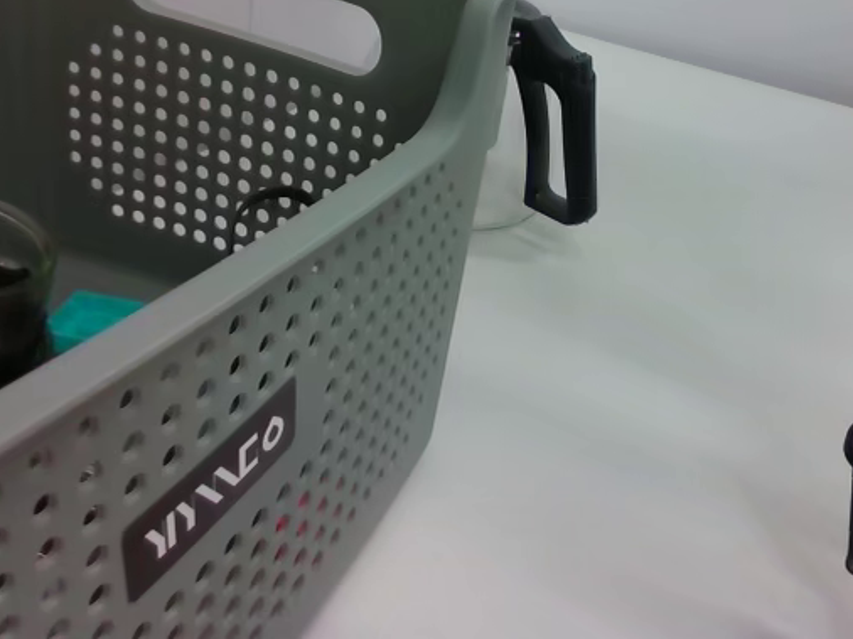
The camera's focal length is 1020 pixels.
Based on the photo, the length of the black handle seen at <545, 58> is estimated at 11.2 cm.
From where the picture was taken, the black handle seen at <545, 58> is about 52.7 cm away.
